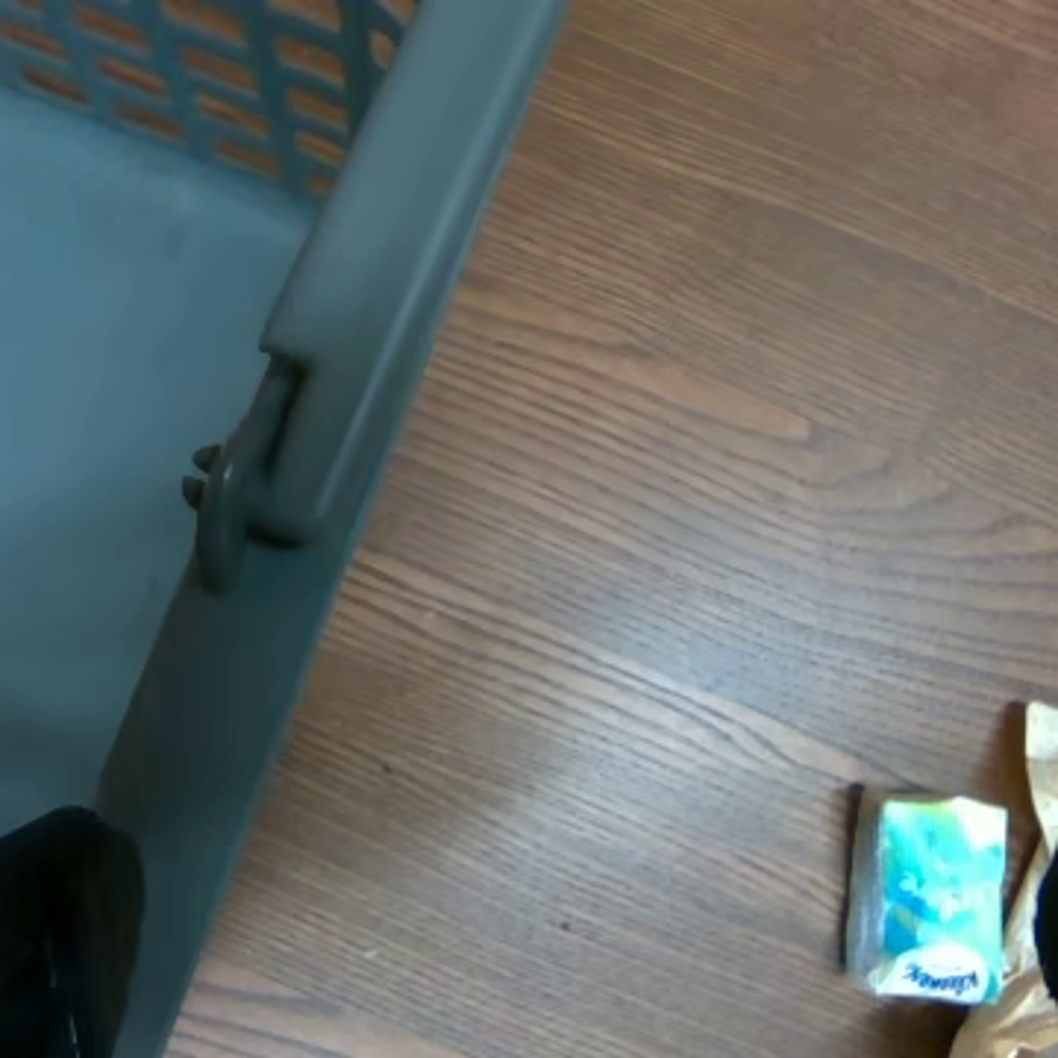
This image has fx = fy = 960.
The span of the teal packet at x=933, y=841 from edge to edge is 0.054 m.
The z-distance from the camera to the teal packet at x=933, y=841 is 0.355 m.
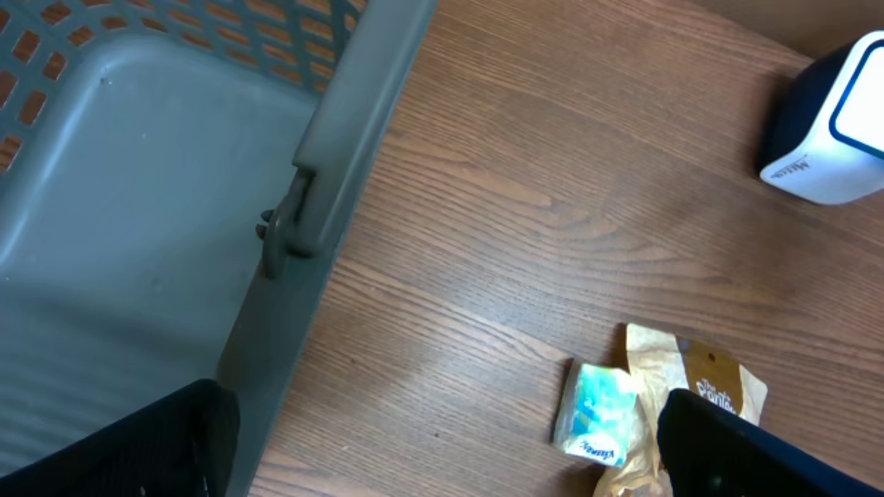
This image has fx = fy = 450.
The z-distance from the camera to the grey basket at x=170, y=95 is 0.348 m.
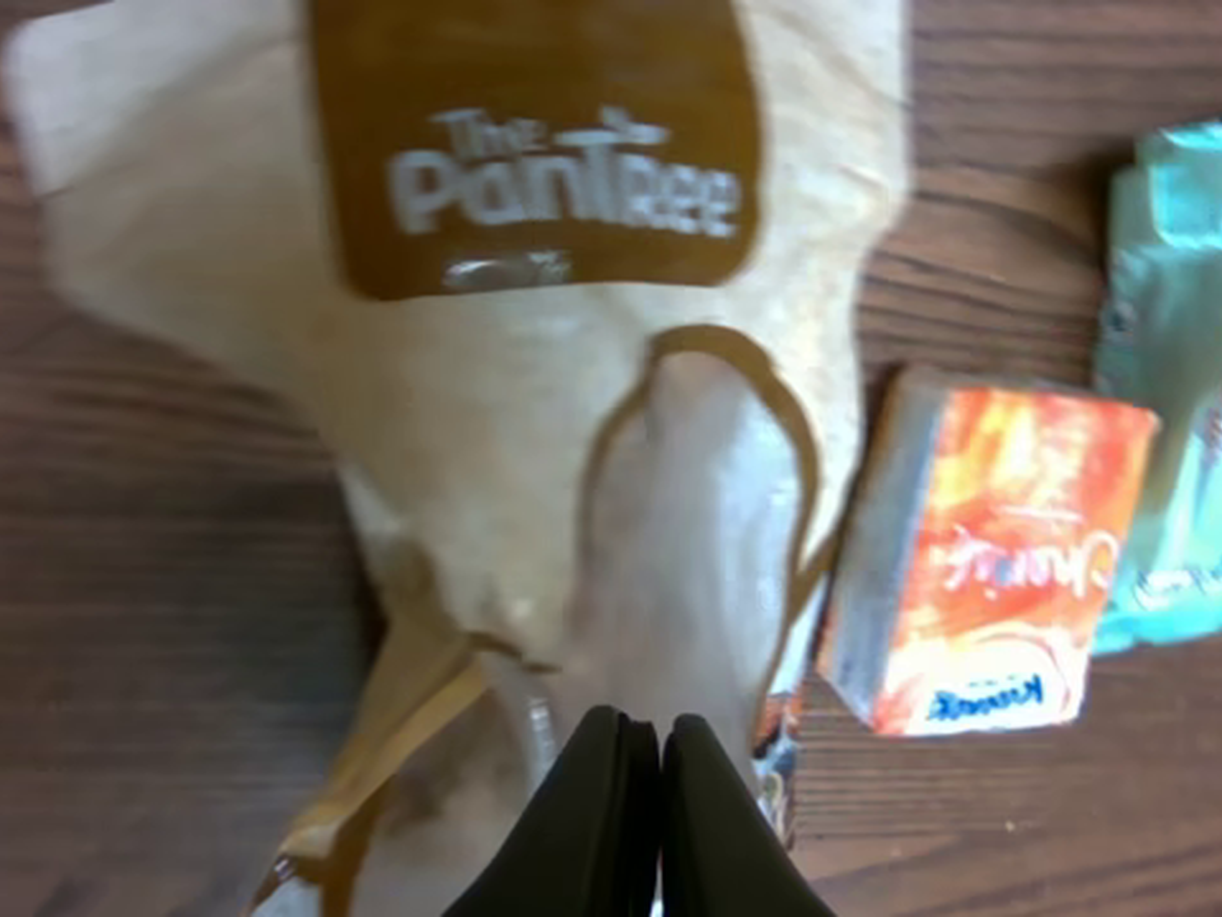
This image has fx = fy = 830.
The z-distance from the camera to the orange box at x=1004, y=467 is 0.161 m.
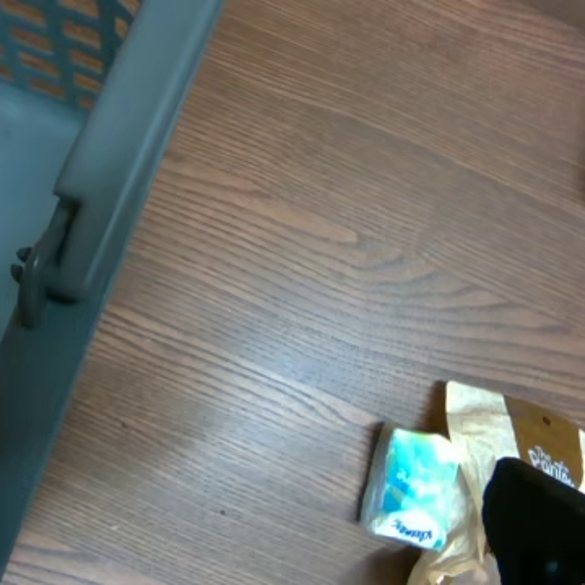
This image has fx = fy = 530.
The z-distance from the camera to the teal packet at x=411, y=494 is 0.350 m.
